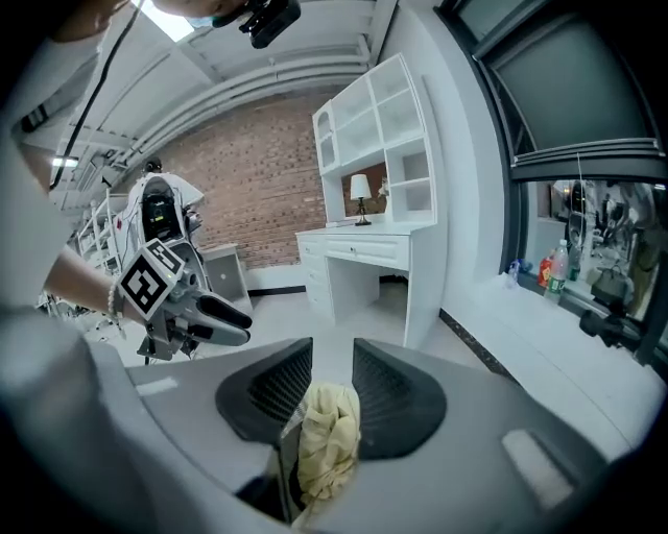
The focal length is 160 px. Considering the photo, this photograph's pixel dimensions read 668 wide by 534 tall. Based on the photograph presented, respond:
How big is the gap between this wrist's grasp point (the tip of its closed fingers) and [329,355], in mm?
980

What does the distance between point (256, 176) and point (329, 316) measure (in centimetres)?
166.2

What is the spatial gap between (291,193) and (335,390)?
1733 millimetres

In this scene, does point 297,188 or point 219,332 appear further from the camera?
point 297,188

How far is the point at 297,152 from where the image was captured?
4.948 feet

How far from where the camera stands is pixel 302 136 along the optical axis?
1.455 meters

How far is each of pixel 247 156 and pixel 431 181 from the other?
1.860 metres

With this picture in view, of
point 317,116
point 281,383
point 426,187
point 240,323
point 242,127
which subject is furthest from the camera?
point 242,127

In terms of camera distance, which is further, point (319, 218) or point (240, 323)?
point (319, 218)

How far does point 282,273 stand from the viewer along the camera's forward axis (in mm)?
1833

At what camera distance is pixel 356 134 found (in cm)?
110.0

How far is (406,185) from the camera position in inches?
33.30

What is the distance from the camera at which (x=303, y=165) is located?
154.7 cm

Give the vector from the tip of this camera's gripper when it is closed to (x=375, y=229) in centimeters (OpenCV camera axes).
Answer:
(23.1, -20.9, 67.3)

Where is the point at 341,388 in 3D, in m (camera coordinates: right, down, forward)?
(0.027, 0.332, 0.342)

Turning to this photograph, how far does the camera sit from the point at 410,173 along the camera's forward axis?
0.965 meters

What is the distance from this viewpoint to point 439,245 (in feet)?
2.652

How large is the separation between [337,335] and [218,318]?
1029mm

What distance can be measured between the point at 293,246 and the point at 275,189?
2.237 feet

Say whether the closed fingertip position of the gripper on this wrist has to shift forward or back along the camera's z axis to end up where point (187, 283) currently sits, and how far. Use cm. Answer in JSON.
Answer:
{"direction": "forward", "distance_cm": 7.5}

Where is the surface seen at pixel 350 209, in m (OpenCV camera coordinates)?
(0.193, -0.526, 1.563)

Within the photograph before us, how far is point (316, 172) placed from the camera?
1.569 m

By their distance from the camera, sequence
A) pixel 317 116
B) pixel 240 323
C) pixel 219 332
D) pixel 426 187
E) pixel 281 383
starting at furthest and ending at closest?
pixel 317 116
pixel 426 187
pixel 240 323
pixel 219 332
pixel 281 383

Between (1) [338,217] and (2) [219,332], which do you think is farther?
(1) [338,217]

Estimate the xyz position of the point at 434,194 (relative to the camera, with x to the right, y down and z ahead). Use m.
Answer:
(0.546, -0.349, 0.712)

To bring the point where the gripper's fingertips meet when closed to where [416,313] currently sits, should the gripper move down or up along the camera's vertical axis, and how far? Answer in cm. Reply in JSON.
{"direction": "down", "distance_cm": 21.1}

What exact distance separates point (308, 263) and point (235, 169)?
4.828ft
